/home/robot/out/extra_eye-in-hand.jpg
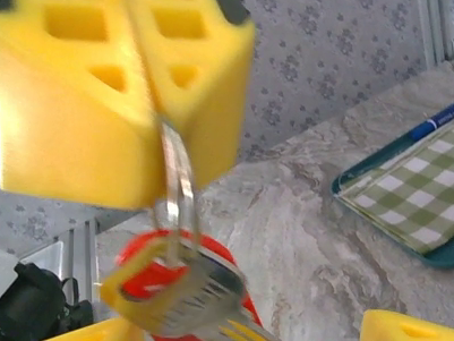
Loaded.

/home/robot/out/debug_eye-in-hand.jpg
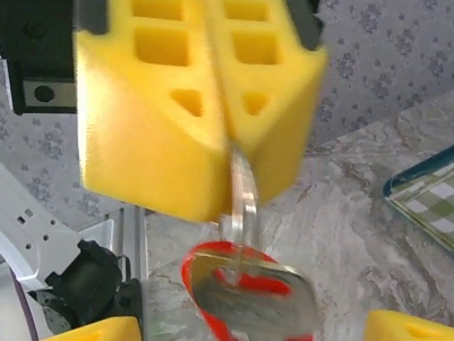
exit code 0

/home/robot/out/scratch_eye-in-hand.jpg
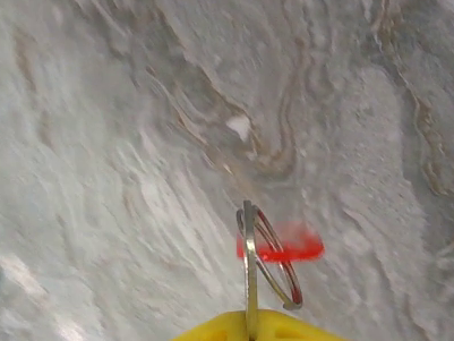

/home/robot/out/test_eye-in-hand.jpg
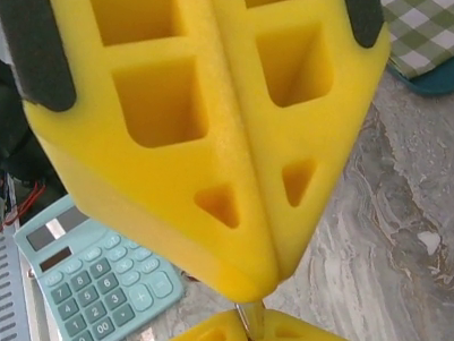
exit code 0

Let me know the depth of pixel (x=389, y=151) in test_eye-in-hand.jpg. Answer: Its depth is about 44.4 cm.
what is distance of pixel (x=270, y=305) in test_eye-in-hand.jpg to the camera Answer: Close to 39.7 cm.
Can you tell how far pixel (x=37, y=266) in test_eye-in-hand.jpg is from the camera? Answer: Roughly 44.0 cm from the viewpoint.
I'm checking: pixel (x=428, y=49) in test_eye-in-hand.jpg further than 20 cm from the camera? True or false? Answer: True.
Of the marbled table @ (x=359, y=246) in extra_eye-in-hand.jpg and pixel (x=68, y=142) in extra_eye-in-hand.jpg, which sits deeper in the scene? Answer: Farther: the marbled table @ (x=359, y=246) in extra_eye-in-hand.jpg
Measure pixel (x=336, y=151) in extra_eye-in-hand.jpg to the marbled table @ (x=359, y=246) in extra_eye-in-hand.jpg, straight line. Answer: Somewhere around 21.7 cm.
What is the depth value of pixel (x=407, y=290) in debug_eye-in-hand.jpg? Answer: Approximately 47.2 cm.
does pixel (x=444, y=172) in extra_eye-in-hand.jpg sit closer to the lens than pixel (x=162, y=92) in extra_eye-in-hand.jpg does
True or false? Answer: False.
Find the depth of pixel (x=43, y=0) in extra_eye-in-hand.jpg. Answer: 7.8 cm or so.
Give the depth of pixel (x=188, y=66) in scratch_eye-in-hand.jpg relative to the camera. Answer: Close to 38.9 cm.
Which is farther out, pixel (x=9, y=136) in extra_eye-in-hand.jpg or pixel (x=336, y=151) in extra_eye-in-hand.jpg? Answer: Pixel (x=336, y=151) in extra_eye-in-hand.jpg, I'd say.
